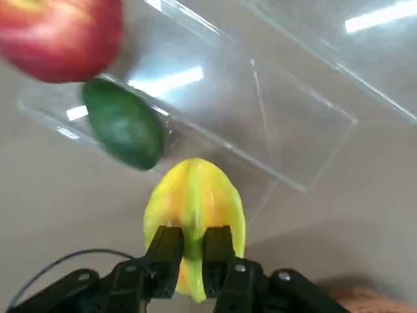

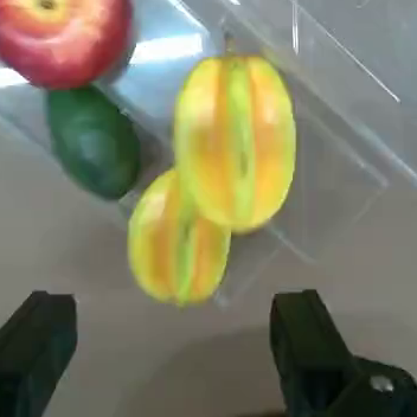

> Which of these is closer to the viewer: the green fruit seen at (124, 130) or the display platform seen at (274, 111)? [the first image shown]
the green fruit
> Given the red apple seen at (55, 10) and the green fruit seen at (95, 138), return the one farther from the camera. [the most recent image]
the green fruit
